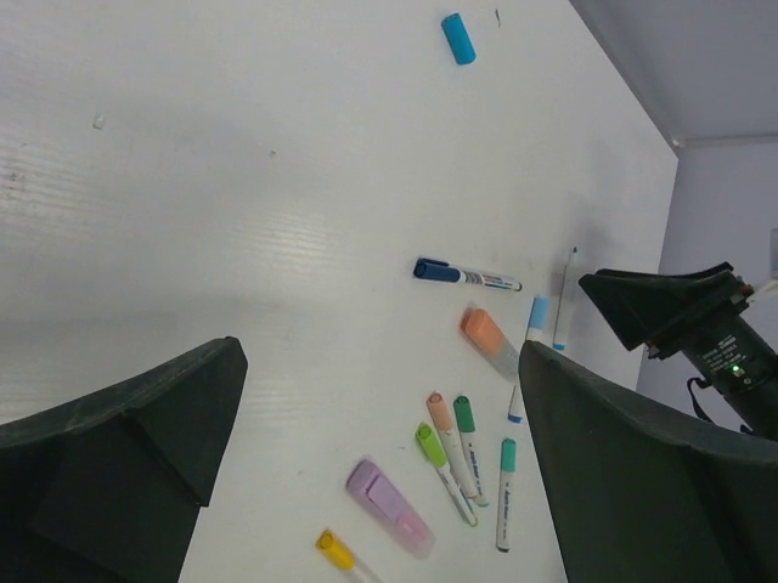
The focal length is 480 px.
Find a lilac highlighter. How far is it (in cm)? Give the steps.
Location: (368, 485)
Edge pixels: (379, 523), (404, 499)
Apparent size = √((404 - 379)² + (523 - 499)²) = 35 px
Actual size ≈ 2.2 cm
Distance from the camera = focal length × actual size / apparent size = 480 × 2.2 / 35 = 30.2 cm
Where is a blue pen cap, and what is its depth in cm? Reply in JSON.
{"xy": [508, 446], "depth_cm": 45.2}
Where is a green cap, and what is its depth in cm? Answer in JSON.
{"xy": [426, 436], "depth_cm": 34.7}
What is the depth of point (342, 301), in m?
0.278
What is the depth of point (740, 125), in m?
0.718
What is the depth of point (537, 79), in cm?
40.4
